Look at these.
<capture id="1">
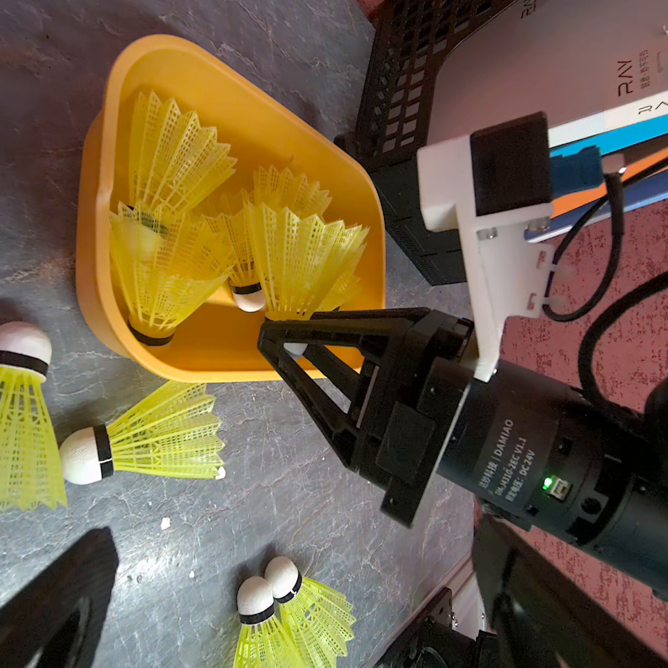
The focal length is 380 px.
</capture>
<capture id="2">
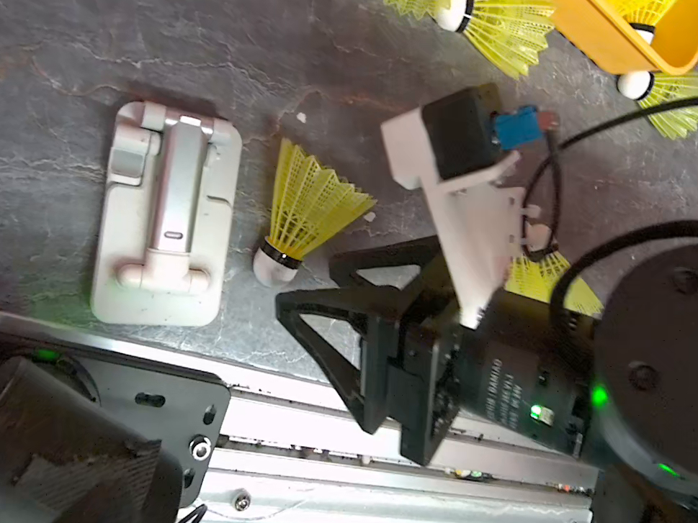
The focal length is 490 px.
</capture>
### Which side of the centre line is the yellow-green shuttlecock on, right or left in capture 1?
Left

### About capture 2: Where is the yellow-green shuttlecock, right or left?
Right

